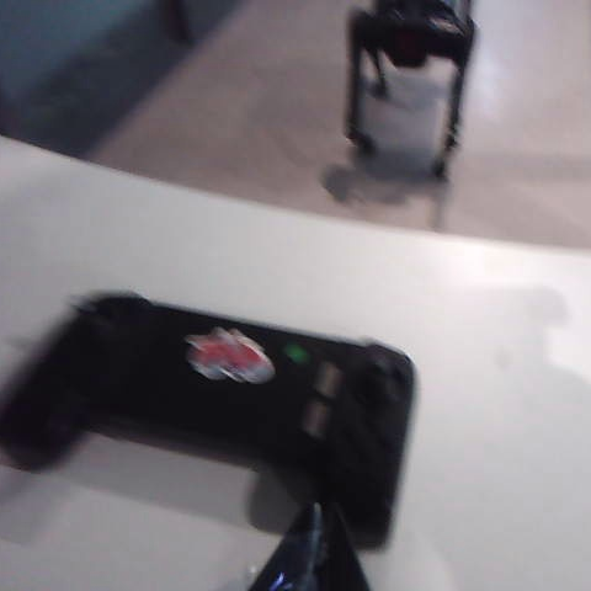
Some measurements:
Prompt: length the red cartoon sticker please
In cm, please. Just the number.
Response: 4.7

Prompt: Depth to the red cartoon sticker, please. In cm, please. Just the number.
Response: 33.1

